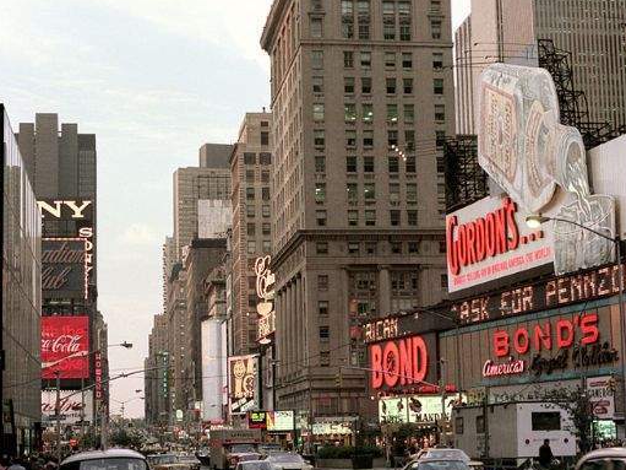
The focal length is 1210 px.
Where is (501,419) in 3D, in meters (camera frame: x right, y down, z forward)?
(8.22, 8.01, 52.36)

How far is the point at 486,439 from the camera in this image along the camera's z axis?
53568 mm

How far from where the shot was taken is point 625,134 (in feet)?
243

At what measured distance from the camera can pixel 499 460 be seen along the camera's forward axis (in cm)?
5306

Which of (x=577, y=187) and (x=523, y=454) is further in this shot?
(x=577, y=187)

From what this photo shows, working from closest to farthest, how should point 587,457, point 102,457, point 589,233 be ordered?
1. point 587,457
2. point 102,457
3. point 589,233

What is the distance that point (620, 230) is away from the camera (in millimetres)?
72790

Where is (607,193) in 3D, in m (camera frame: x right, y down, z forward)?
(18.39, -2.61, 74.89)

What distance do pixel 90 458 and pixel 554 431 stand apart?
32236mm

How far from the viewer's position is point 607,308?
2881 inches

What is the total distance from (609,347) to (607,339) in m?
0.78

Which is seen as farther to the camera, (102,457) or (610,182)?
(610,182)

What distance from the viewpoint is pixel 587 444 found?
47629 millimetres

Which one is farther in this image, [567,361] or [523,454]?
[567,361]

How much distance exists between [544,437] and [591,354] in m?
24.7

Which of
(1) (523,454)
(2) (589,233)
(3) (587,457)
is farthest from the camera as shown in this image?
(2) (589,233)

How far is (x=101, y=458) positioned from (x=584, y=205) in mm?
56759

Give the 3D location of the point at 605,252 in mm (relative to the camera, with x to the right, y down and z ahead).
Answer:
(17887, 1046, 73140)

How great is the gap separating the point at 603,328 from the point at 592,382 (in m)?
5.70

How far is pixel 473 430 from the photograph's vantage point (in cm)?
5600

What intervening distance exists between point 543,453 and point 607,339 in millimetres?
28968

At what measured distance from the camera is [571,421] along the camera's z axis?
5156 cm

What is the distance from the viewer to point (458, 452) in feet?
117
